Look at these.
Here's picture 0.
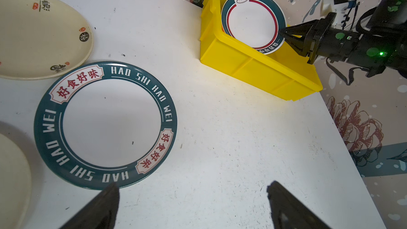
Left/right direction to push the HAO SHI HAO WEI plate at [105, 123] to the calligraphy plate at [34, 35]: left.
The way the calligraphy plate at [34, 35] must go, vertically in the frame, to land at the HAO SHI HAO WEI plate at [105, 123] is down.
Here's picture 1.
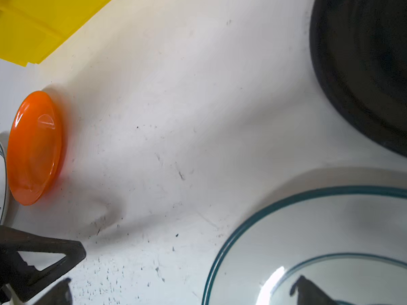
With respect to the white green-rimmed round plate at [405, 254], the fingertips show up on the left side of the frame.
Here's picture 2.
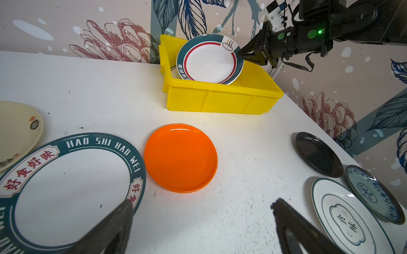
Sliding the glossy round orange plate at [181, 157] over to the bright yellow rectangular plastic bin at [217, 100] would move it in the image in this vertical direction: up.
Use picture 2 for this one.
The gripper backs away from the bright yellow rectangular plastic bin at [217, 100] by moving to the left.
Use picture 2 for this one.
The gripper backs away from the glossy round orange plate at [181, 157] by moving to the right.
